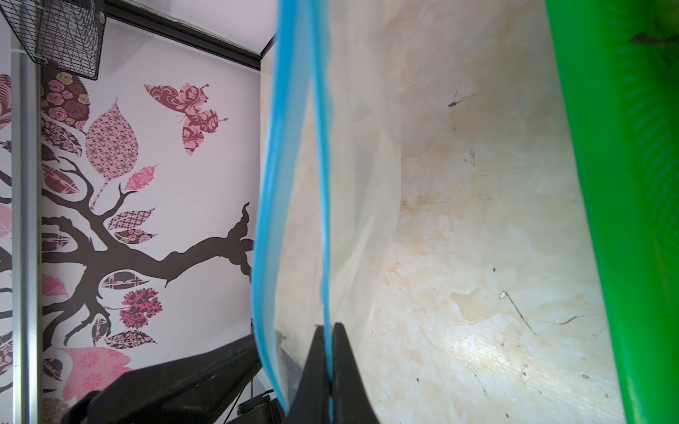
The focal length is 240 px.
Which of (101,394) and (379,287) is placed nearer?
(101,394)

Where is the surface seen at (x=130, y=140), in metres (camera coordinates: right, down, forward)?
(-0.467, -0.131, 0.558)

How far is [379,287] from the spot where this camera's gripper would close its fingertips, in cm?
24.7

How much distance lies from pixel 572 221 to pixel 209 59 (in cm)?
80.4

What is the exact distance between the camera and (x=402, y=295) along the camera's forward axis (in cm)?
29.6

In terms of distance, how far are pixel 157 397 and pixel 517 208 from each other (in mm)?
275

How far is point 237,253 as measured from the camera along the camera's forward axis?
0.700 meters

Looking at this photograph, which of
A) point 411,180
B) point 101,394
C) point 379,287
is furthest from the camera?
point 379,287

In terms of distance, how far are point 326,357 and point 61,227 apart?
2.259 feet

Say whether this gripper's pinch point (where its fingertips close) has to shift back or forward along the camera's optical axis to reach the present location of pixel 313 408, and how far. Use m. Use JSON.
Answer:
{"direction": "back", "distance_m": 0.037}

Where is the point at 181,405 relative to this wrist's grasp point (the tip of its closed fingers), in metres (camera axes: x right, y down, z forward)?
(-0.080, 0.055, 0.036)

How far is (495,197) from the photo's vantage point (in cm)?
21.8

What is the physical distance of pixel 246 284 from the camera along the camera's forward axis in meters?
0.712

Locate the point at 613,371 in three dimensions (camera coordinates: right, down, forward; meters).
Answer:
(0.193, 0.109, 0.162)

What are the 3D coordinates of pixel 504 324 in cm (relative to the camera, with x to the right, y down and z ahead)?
(15.5, 10.3, 21.1)

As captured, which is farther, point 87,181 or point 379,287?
point 87,181

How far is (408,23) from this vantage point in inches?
11.47

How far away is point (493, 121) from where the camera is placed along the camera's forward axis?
0.720ft

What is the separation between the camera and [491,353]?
0.719 ft

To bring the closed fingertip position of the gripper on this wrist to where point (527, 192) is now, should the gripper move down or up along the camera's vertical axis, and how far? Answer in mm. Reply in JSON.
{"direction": "up", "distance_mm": 57}

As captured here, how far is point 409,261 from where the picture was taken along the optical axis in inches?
11.35

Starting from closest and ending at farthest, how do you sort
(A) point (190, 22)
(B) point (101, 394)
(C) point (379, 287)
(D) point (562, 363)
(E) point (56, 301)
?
(B) point (101, 394) < (D) point (562, 363) < (C) point (379, 287) < (E) point (56, 301) < (A) point (190, 22)

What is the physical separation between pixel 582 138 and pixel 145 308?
0.790 m

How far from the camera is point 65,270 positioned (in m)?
0.490

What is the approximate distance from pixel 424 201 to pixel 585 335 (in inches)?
6.11

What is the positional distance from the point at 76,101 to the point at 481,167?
0.754 metres

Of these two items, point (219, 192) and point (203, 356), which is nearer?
point (203, 356)
